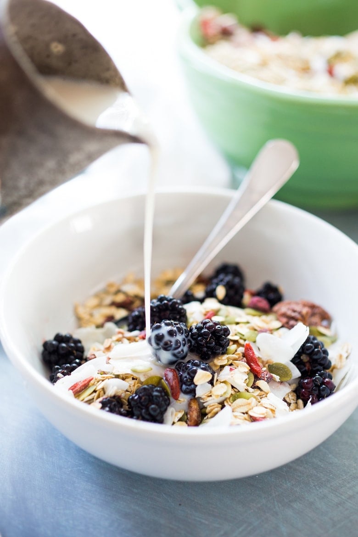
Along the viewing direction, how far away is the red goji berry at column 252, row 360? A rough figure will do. That's 13 inches.
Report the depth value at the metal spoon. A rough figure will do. 16 inches, roughly.
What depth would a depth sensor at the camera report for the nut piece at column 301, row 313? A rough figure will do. 15 inches, roughly.
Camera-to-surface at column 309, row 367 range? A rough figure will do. It's about 14 inches away.
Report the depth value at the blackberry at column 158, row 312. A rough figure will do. Close to 14 inches.
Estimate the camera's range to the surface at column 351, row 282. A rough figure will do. Maybe 14 inches.
